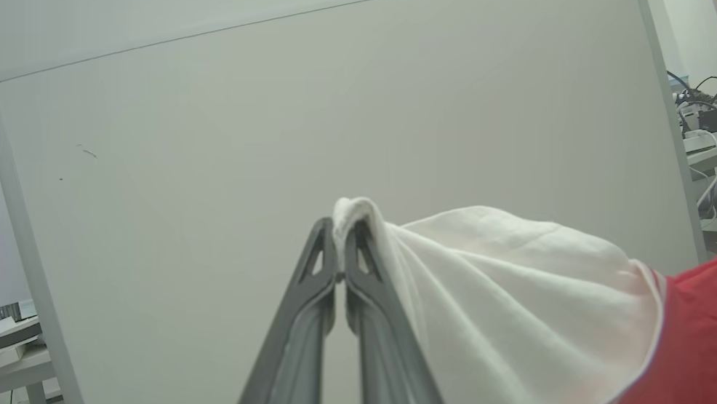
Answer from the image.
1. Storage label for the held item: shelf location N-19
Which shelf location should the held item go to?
It should go to shelf location N-19.
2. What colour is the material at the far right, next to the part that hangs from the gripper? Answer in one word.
Red
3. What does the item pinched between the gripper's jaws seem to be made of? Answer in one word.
Fabric
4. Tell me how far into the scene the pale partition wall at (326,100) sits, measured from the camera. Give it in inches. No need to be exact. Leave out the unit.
22
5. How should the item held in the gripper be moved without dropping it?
Keep the jaws firmly closed on the pinched edge and move it slowly so it doesn't slip or snag.
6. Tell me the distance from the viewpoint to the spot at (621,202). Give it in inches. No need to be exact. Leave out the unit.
27
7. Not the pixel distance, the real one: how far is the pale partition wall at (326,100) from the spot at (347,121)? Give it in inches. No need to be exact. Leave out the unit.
2
